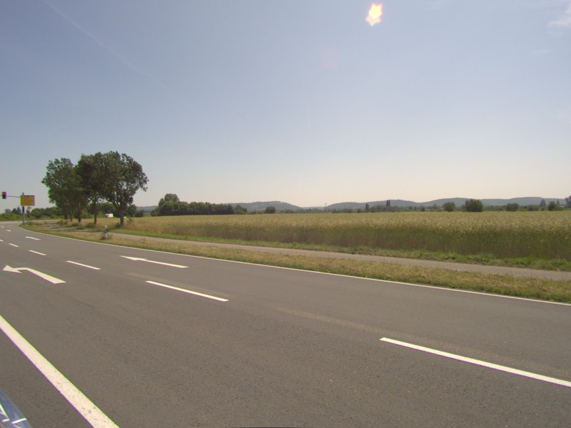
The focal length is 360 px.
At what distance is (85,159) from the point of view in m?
40.7

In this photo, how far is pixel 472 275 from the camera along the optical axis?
30.9ft

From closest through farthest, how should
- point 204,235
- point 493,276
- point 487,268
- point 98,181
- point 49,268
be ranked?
point 493,276 < point 49,268 < point 487,268 < point 204,235 < point 98,181

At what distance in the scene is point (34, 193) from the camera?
6832 cm

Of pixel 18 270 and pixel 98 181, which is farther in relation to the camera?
pixel 98 181

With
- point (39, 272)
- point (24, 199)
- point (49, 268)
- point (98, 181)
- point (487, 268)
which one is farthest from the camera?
point (24, 199)

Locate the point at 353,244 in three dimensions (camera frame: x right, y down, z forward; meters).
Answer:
(3.36, 1.50, 17.89)

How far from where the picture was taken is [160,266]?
36.2 ft

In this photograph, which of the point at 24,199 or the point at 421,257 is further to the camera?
the point at 24,199

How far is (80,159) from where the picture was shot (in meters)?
40.2

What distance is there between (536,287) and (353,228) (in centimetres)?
1051

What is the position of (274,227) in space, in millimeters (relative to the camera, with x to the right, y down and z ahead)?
(-680, 795, 22264)

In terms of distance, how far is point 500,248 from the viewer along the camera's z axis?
13819 millimetres

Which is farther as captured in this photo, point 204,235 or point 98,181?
point 98,181

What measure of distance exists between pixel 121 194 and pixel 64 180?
2614 cm

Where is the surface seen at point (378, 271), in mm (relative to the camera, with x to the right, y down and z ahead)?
(2537, 1526, 9860)

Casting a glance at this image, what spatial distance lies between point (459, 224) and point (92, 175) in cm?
4049

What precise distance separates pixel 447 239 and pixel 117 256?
13.6 m

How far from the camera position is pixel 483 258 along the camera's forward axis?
1266 cm

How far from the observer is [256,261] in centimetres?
1231

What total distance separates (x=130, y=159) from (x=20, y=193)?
40.8 meters

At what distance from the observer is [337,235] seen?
1893cm

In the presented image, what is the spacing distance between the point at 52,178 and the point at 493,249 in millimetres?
71630
